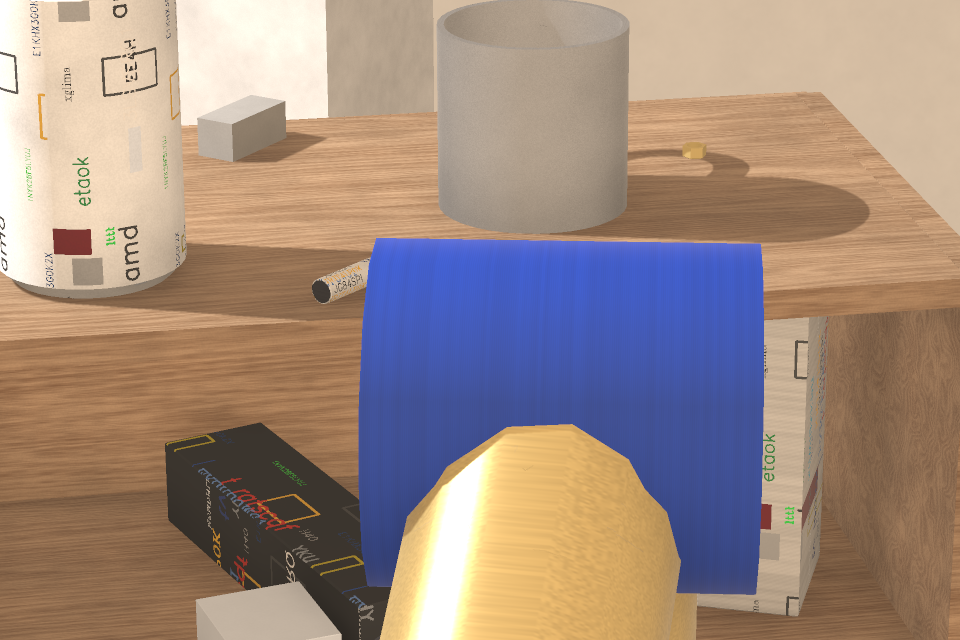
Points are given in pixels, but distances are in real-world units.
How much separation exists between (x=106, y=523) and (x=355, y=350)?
147 millimetres

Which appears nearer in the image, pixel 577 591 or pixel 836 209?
pixel 577 591

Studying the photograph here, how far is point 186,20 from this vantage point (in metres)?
3.110

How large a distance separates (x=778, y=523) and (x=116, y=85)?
36.7 centimetres

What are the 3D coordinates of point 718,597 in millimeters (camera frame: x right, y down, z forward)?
(107, 125, 1374)

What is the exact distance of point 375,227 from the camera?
4.278 feet

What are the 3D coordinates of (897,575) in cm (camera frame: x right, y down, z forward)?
(18.7, 11.4, 136.8)

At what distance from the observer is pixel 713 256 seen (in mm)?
857

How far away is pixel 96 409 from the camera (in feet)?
4.859

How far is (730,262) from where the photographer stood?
0.852m

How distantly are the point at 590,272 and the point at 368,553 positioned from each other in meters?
0.099

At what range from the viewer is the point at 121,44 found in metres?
1.187

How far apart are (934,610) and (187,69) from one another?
1.917 meters

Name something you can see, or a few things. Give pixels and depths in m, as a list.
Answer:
- nut (694,150): 1.389 m
- box (274,521): 1.367 m

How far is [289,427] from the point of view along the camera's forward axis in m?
1.501

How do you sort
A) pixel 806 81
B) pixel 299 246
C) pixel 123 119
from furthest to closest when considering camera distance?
pixel 806 81 > pixel 299 246 > pixel 123 119

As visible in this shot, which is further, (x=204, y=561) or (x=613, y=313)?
(x=204, y=561)

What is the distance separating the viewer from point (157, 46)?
1200 mm
